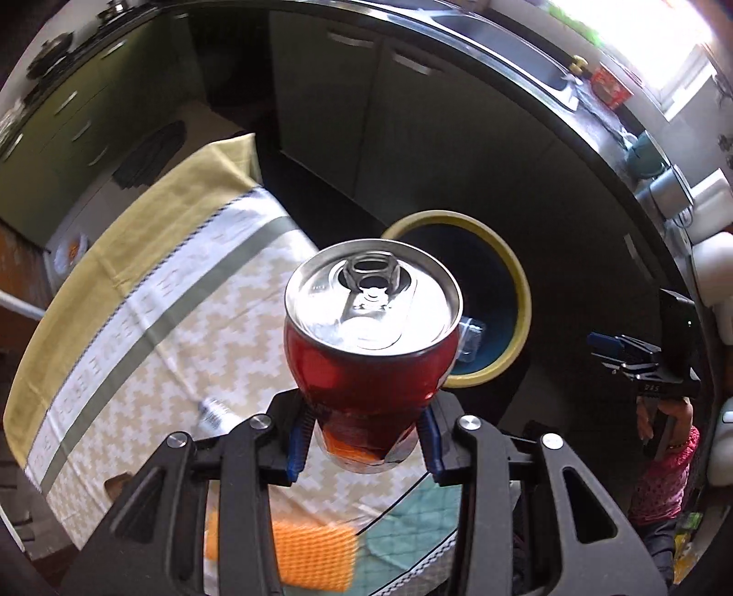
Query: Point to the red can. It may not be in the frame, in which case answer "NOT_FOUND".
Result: [372, 349]
